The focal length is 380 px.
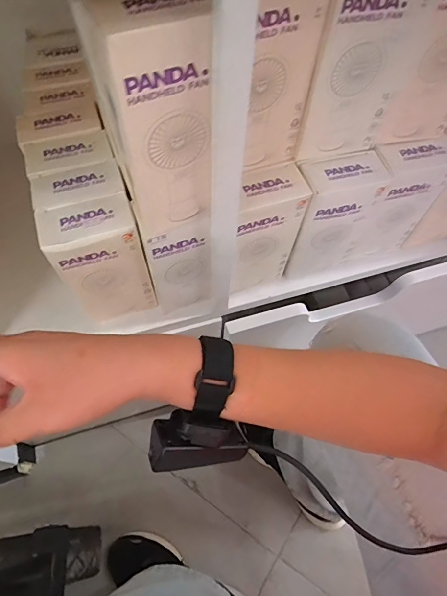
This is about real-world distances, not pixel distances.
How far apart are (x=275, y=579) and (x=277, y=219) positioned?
0.711m

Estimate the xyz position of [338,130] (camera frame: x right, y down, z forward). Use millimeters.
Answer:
(120, -177, 404)

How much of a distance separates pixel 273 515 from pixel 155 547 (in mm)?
242

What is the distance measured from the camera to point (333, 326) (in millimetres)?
431

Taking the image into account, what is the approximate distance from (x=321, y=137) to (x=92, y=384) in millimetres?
333

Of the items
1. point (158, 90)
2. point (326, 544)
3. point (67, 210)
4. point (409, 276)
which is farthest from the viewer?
point (326, 544)

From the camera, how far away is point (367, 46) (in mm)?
332

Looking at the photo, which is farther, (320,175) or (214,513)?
(214,513)

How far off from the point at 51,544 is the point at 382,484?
50.6 centimetres

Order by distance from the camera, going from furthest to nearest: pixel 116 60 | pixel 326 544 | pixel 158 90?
pixel 326 544, pixel 158 90, pixel 116 60

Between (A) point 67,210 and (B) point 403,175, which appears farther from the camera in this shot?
(B) point 403,175

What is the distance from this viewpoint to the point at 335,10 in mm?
296

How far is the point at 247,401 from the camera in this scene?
27.4cm

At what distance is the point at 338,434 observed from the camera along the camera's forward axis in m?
0.292

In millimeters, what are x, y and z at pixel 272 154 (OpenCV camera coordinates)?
(53, -152, 409)

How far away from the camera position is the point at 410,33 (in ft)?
1.086

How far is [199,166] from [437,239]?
0.455 metres

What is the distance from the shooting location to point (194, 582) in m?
0.615

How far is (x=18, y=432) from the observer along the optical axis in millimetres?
244

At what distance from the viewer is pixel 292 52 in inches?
12.43

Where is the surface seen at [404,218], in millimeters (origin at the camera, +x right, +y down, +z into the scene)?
(239, -105, 509)

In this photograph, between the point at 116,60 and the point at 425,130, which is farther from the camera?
the point at 425,130

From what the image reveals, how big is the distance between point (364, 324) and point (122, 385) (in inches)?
10.29
